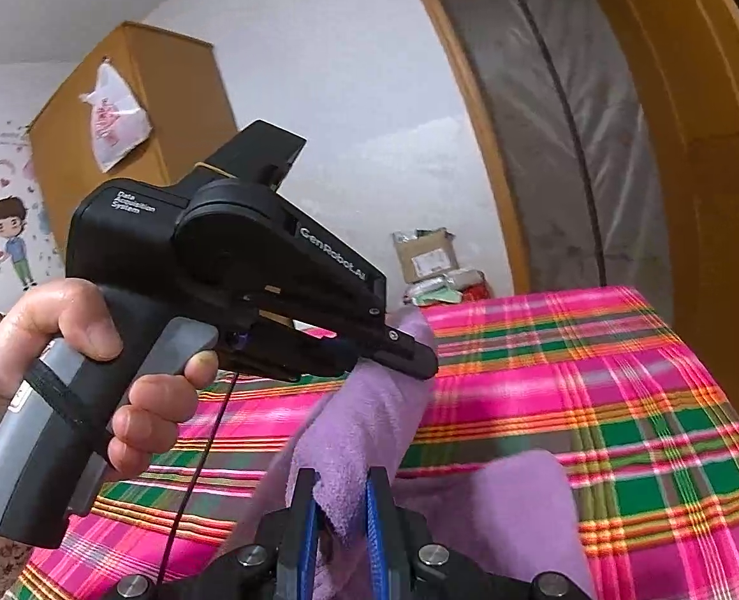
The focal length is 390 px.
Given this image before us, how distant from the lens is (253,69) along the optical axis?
1519 millimetres

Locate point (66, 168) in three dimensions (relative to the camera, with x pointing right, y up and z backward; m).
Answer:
(-1.221, 0.629, -1.212)

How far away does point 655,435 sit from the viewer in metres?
0.253

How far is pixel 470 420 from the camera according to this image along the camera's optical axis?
14.38 inches

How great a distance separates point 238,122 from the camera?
161.7 cm

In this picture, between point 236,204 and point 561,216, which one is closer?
point 236,204

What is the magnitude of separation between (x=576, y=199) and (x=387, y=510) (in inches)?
72.33

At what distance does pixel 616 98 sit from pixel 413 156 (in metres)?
1.045

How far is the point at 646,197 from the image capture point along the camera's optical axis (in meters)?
1.458

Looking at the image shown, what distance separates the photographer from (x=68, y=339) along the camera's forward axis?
103mm

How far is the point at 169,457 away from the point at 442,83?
1508mm

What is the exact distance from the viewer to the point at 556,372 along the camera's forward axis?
1.317 feet

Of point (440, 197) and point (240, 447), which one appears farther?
point (440, 197)

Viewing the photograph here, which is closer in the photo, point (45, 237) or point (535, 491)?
point (535, 491)

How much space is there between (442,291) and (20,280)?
5.786ft

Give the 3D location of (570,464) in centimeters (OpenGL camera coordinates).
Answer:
(16.4, -12.2, -26.2)

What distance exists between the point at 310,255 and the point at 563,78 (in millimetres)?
1877

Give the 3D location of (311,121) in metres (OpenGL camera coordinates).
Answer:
(-0.229, 0.769, -1.538)

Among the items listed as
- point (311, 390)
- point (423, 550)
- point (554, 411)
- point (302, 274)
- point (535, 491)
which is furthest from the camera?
point (311, 390)

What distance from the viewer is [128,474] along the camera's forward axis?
10.4cm

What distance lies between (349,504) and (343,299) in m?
0.081

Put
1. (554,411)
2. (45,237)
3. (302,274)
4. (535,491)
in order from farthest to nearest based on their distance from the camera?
1. (45,237)
2. (554,411)
3. (535,491)
4. (302,274)

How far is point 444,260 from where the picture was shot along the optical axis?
1.430 metres
